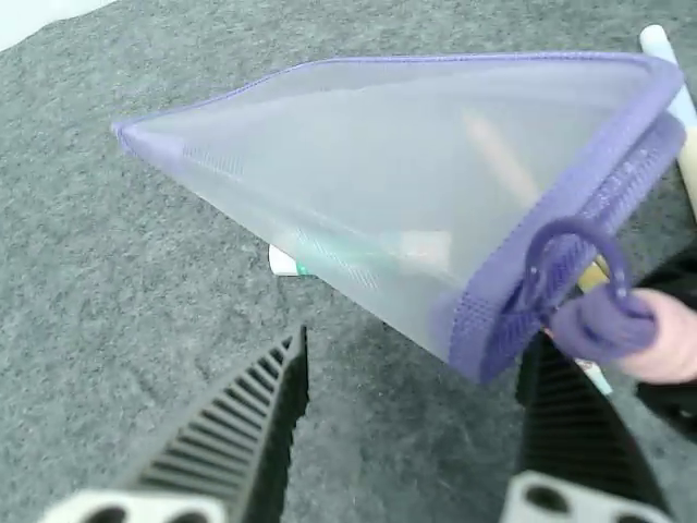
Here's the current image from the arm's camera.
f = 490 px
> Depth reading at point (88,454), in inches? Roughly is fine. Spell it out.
Nine inches.
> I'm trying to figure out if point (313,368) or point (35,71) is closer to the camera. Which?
Point (313,368).
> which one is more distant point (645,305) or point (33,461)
Point (33,461).
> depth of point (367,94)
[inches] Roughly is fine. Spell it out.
Eleven inches.
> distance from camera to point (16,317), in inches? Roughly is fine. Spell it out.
Ten inches.
